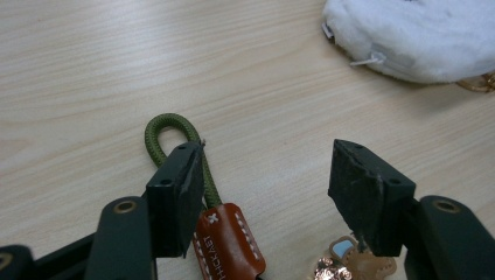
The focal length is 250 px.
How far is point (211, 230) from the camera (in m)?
0.11
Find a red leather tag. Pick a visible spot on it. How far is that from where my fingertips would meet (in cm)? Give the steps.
Where the fingertips would meet: at (269, 156), depth: about 11.4 cm
Red leather tag: at (231, 259), depth: about 10.2 cm
Forward = object depth - fingertip depth = 10.2 - 11.4 = -1.2 cm
Right of the fingertips: about -1.6 cm
Down from the fingertips: about 4.1 cm
Total distance = sqrt(forward^2 + right^2 + down^2) = sqrt((-1.2)^2 + (-1.6)^2 + 4.1^2) = 4.6 cm
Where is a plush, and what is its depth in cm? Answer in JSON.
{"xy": [422, 40], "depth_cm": 16.5}
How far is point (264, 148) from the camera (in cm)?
14.8
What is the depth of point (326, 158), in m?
0.15
